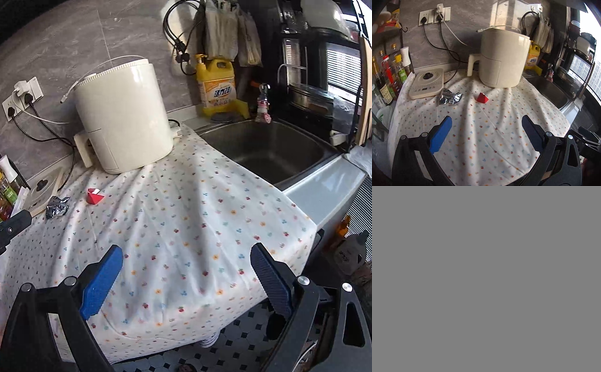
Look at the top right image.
[request] What's the 3D distance the flat white hob near (426, 83) to the cream air fryer near (502, 60)?
1. 8.2 inches
2. 13.3 inches
3. 5.1 inches
[reply] 2
[request] What's the 3D distance the small red folded paper near (481, 98) to the spot at (413, 107)?
1. 5.2 inches
2. 22.3 inches
3. 2.5 inches
4. 10.8 inches
[reply] 4
[request] What's the 3D distance the dotted tablecloth near (486, 128) to the crumpled silver foil wrapper near (450, 98)?
1. 19.9 inches
2. 6.2 inches
3. 13.5 inches
4. 9.2 inches
[reply] 2
[request] What's the 3D distance the spot at (484, 133) to the spot at (445, 77)?
1. 25.9 inches
2. 18.5 inches
3. 13.2 inches
[reply] 3
[request] What's the 3D distance the spot at (492, 44) to the spot at (422, 126)?
1. 23.6 inches
2. 14.5 inches
[reply] 2
[request] What's the 3D distance the spot at (513, 48) to the spot at (472, 121)?
1. 11.4 inches
2. 6.1 inches
[reply] 1
[request] Checking: how far is the cream air fryer near (502, 60) from my camera right now?
1. 33.0 inches
2. 54.2 inches
3. 20.1 inches
4. 12.3 inches
[reply] 4
